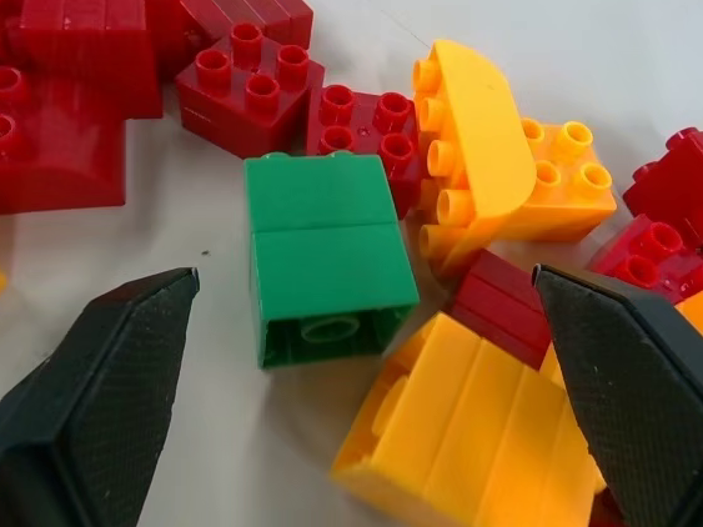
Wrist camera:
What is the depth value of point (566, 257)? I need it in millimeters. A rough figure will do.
146 millimeters.
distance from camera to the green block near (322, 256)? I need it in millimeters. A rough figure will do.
99 millimeters.
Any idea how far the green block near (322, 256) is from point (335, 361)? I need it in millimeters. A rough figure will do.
29 millimeters.
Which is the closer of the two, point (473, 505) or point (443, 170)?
Point (473, 505).
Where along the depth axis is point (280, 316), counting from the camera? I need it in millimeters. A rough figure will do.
91 millimeters.
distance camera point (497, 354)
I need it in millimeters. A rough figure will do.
97 millimeters.
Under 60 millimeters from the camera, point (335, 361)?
No.
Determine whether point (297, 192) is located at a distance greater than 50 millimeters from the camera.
Yes.
